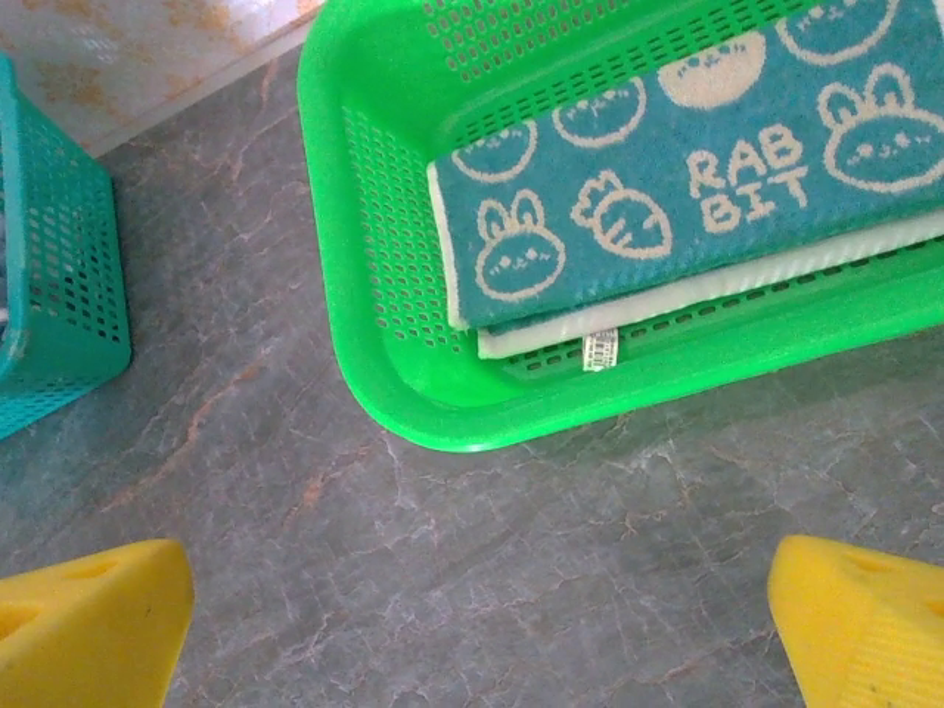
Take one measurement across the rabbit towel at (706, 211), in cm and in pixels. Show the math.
True size ≈ 12.5 cm
Edges: (665, 64), (729, 292)
Size in pixels = sqrt((729 - 665)^2 + (292 - 64)^2) = 237 px
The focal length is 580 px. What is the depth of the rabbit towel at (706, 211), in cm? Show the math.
Distance from the camera = focal length * true size / size in pixels = 580 * 12.5 / 237 = 30.6 cm
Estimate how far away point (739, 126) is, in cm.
28.4
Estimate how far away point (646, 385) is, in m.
0.203
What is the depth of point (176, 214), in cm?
46.0
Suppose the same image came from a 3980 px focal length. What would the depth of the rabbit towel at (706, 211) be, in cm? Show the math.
Distance from the camera = focal length * true size / size in pixels = 3980 * 12.5 / 237 = 209.9 cm
